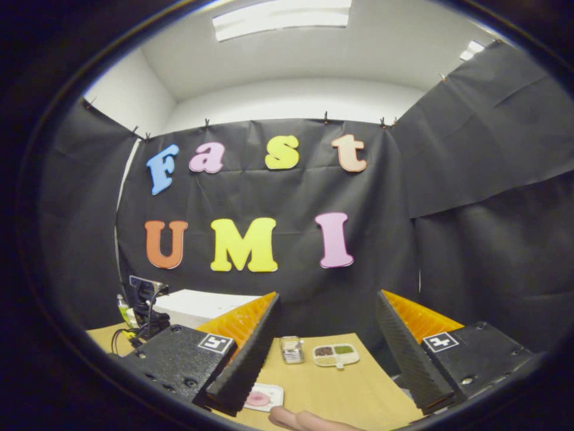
Query: What's the camera depth reading for the point at (x=234, y=167)?
A: 52.6 cm B: 219.4 cm C: 107.4 cm D: 448.2 cm
Result: C
Query: How long would a straight line from the point at (x=170, y=177) to the point at (x=434, y=246) be?
A: 752.6 cm B: 442.8 cm C: 260.5 cm D: 153.3 cm
Result: D
Query: What is the distance between the camera and the point at (x=247, y=291)?
A: 46.4 cm B: 89.6 cm
Result: B
Query: What's the depth to the point at (x=434, y=246)?
A: 68.3 cm B: 99.9 cm
Result: A
Query: Estimate how far from the lens the point at (x=369, y=278) is.
A: 86.6 cm B: 44.9 cm
Result: A
Query: What's the z-distance of the point at (x=170, y=177) from the camera?
A: 60.2 cm B: 102.4 cm C: 174.1 cm
Result: B
Query: Please report the distance between the lens and the point at (x=263, y=106).
A: 262.4 cm B: 74.4 cm C: 139.8 cm
Result: C
